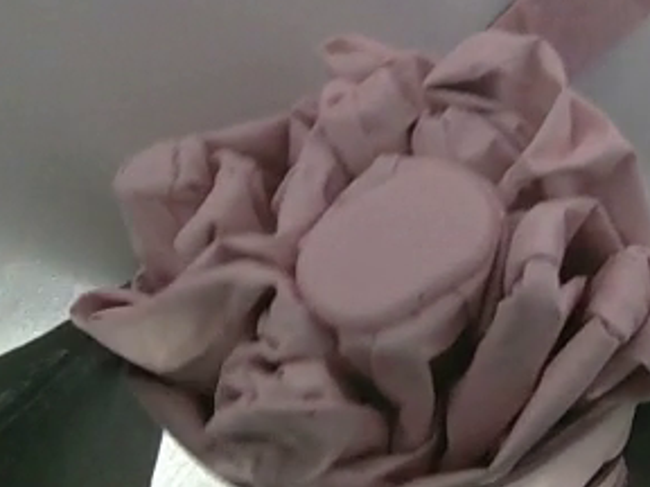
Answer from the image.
distance camera the surface at (28, 291)
Report lengths in cm. Use a full sentence.

From the lens, the surface at (28, 291) is about 14.3 cm away.

Let me know the depth of the surface at (208, 228). Report lengths in cm. Use a full sentence.

In this image, the depth of the surface at (208, 228) is roughly 11.0 cm.

What's the camera's distance to the surface at (427, 62), in cm? Use a full sentence.

Seen from the camera, the surface at (427, 62) lies at a depth of 11.2 cm.

How far into the scene is the surface at (59, 253), counting from the camera, in cm? Tell me briefly.

The scene depth at the surface at (59, 253) is 14.1 cm.

Tell me how far it is between the surface at (490, 172) and the surface at (28, 291). Report lengths in cm. Use a full sentence.

The surface at (490, 172) and the surface at (28, 291) are 7.8 cm apart.

Find the depth of the surface at (490, 172). Report lengths in cm. Use a full sentence.

The distance from the camera to the surface at (490, 172) is 10.6 cm.

Now find how far the surface at (59, 253) is from the surface at (208, 228). Report lengths in cm. Use a full sentence.

The actual distance between the surface at (208, 228) and the surface at (59, 253) is close to 4.1 cm.

